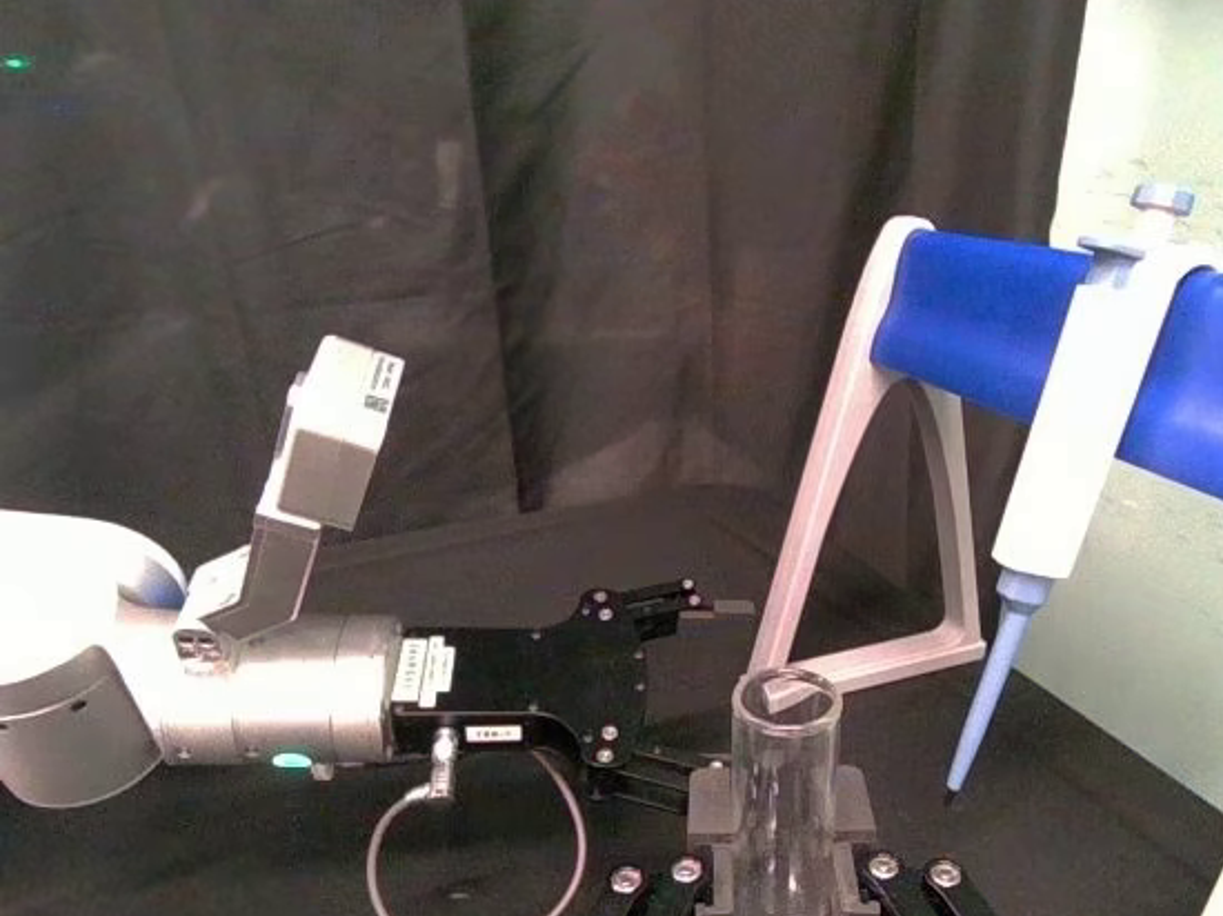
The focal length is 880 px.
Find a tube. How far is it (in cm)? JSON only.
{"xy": [783, 708], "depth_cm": 14.0}
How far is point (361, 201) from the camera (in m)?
0.640
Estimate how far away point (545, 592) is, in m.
0.663
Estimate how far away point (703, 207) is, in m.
0.747
